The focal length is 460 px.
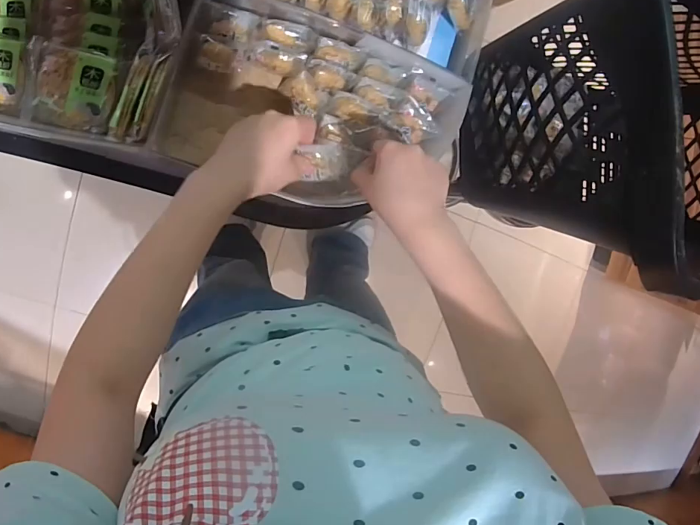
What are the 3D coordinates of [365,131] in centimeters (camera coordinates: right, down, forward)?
(2.0, -14.7, 50.5)

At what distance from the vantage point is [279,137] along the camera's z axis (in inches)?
14.86

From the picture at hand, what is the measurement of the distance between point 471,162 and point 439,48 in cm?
25.5

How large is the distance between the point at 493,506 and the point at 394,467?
0.179 ft

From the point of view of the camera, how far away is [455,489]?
0.198m

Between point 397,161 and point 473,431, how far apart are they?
254mm

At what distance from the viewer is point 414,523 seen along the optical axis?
0.597 feet

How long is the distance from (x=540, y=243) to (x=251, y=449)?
173.4 cm

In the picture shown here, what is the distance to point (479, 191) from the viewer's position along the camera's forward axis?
69.5cm

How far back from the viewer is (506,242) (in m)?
1.661

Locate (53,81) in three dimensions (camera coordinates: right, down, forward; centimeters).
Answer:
(-30.9, -20.0, 38.8)

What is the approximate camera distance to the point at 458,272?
0.373 metres

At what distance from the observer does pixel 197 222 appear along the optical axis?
338 millimetres

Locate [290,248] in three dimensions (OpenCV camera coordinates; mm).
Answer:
(-177, -43, 1359)

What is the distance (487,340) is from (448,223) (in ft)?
0.342

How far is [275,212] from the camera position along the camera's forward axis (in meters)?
0.573

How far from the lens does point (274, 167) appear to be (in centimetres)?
38.3
